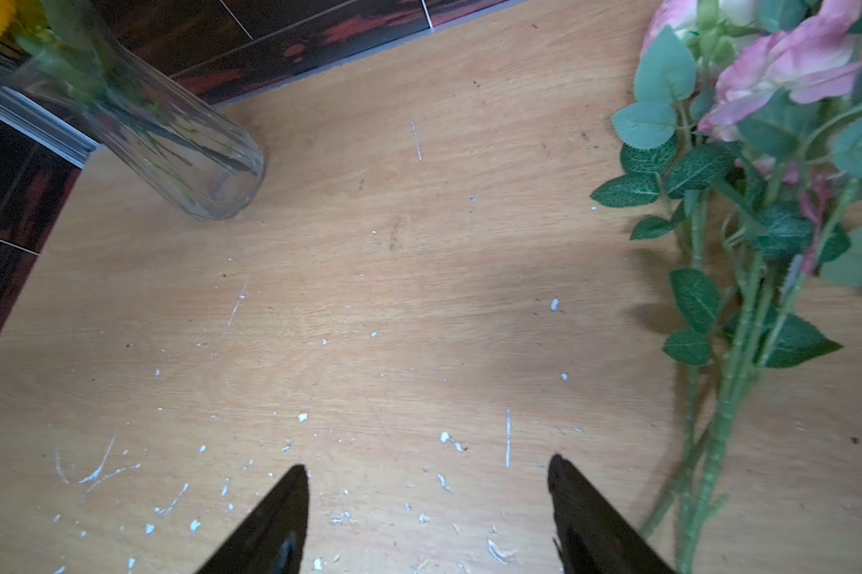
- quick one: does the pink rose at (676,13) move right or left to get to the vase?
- Left.
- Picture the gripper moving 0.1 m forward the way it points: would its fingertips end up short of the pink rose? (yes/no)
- Yes.
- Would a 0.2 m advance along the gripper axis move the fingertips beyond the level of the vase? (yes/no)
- No.
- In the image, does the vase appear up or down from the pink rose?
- Down.
